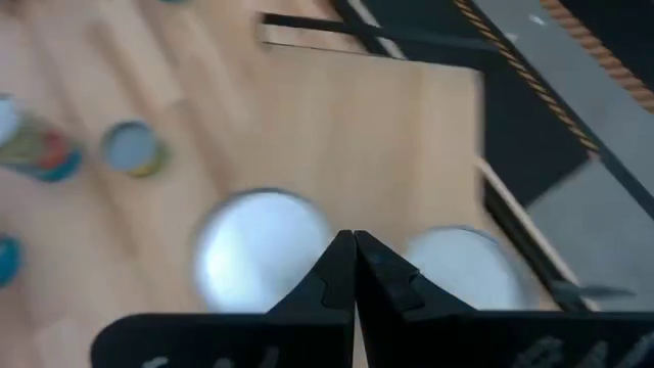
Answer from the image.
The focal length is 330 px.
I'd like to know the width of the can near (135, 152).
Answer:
about 6.1 centimetres
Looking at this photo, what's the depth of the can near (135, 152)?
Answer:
about 39.8 centimetres
